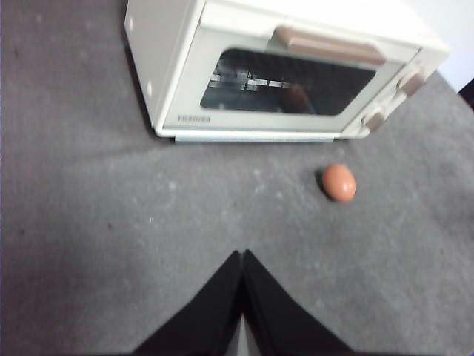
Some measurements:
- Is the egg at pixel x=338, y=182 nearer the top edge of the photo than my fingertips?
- Yes.
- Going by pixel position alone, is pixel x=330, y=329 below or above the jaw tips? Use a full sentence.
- Pixel x=330, y=329 appears below the jaw tips in the picture.
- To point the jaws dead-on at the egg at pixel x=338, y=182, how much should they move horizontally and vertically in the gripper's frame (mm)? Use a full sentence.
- To line the gripper up with the egg at pixel x=338, y=182 in its own frame, it should move 137 millimeters right and 103 millimeters down.
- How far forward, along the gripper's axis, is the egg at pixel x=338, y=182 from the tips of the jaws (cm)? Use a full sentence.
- Ignoring sideways offset, the egg at pixel x=338, y=182 is ahead of the fingertips along the gripper's pointing direction by 34.4 centimeters.
